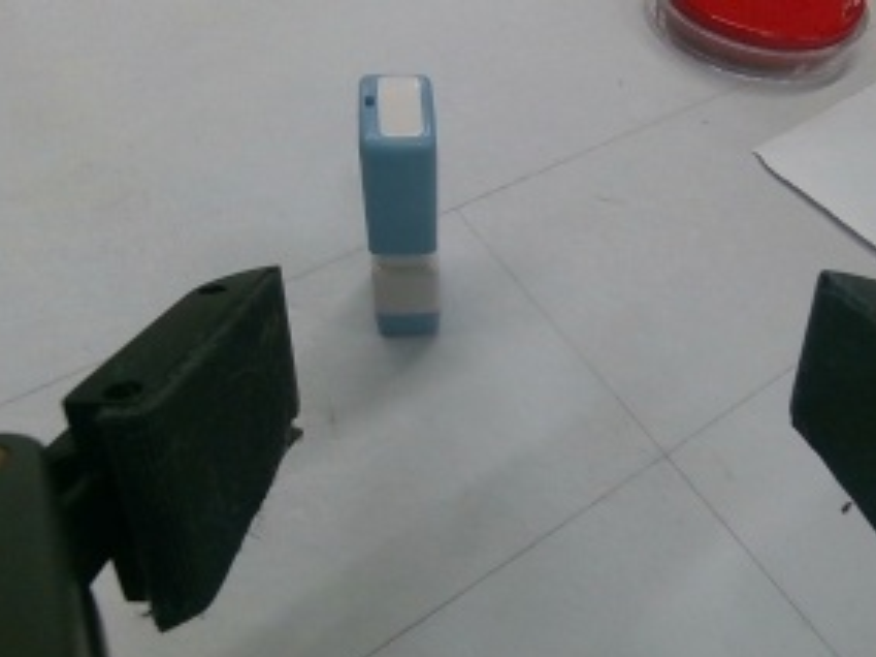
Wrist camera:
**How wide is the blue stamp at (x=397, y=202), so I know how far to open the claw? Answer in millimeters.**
Somewhere near 13 millimeters.

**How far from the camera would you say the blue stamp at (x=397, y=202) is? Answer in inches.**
Maybe 5.1 inches.

